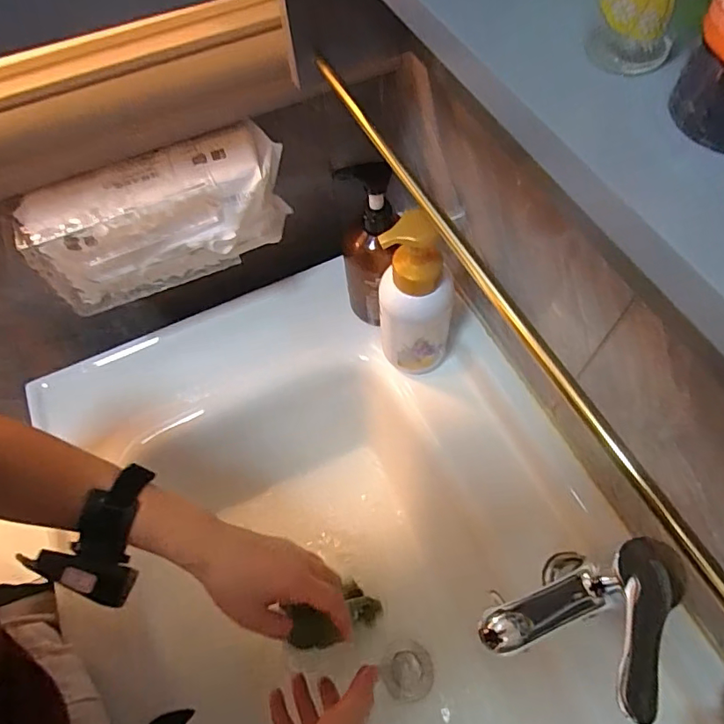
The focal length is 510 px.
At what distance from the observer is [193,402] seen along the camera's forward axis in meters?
0.62

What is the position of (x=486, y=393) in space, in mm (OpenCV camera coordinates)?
(136, 32, 556)

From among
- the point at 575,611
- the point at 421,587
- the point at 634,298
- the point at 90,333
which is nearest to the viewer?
the point at 634,298

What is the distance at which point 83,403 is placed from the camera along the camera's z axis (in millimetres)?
600

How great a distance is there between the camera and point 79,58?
391 mm

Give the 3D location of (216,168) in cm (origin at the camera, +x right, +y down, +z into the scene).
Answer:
(-13.5, -18.1, 46.4)

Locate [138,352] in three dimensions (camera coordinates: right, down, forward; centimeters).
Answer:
(-27.1, -1.4, 61.3)

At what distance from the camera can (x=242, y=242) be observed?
529mm

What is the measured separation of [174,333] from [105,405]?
11.6 centimetres

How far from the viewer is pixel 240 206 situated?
474mm

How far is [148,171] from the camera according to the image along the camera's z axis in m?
0.46

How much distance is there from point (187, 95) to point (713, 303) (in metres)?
0.44

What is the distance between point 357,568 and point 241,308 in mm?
346

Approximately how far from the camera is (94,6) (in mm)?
345

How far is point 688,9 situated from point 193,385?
0.57 meters

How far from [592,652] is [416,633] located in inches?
7.23

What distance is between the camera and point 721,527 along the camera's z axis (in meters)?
0.34

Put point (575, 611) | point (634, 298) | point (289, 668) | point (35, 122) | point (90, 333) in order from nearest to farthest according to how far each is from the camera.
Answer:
point (634, 298), point (575, 611), point (35, 122), point (289, 668), point (90, 333)

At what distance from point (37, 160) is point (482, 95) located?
1.317ft

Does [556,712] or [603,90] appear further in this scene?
[556,712]

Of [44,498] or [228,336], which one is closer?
[44,498]

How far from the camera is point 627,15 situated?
0.18m
